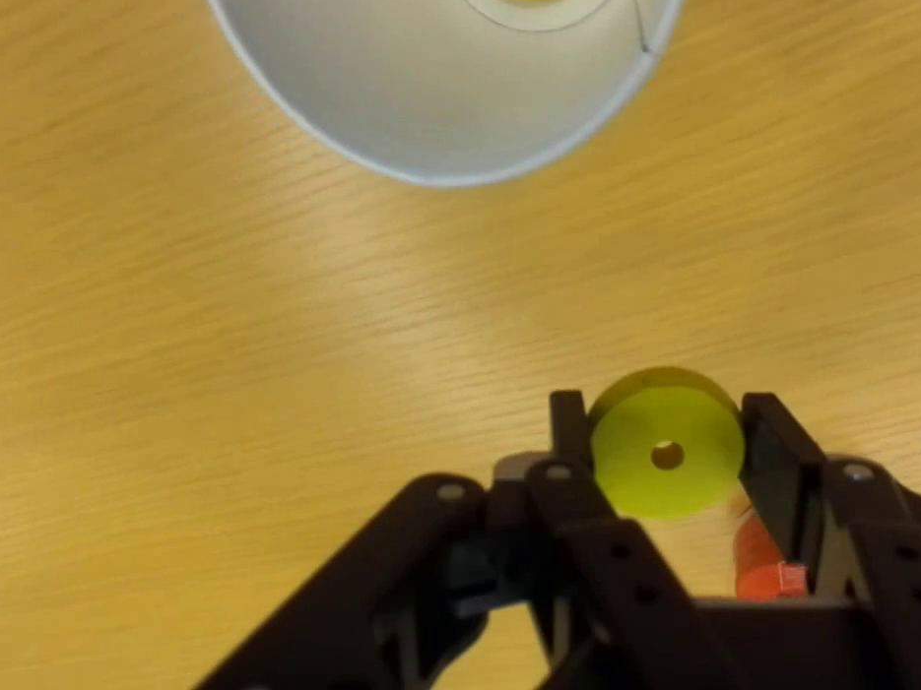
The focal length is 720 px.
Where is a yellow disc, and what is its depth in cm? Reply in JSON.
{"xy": [670, 447], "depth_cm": 16.0}
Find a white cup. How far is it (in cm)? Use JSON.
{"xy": [450, 81], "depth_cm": 18.9}
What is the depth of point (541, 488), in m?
0.121
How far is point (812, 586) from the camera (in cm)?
12.8
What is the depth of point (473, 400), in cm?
30.5
